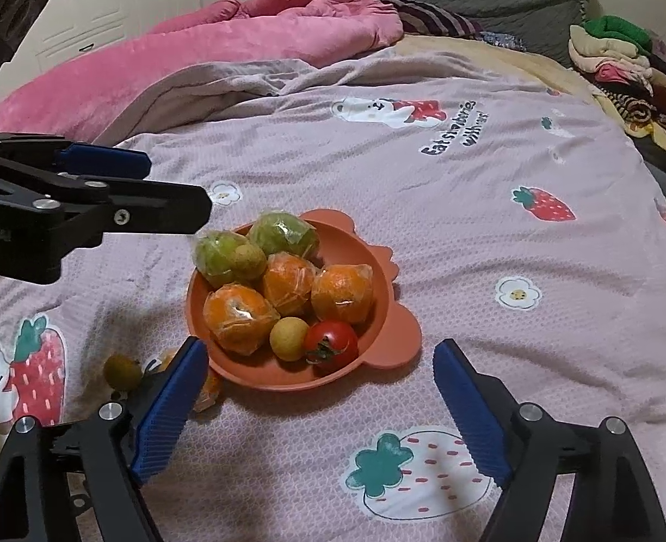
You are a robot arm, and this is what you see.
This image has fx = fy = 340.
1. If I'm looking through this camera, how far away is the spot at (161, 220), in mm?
About 104 millimetres.
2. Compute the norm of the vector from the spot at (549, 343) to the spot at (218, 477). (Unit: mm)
About 213 millimetres.
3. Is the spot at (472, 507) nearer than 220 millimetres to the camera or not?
Yep.
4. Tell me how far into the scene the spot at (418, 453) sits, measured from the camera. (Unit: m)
About 0.152 metres.
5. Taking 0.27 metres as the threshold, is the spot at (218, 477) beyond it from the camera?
Nope.
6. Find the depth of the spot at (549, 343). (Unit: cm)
About 18.0 centimetres.
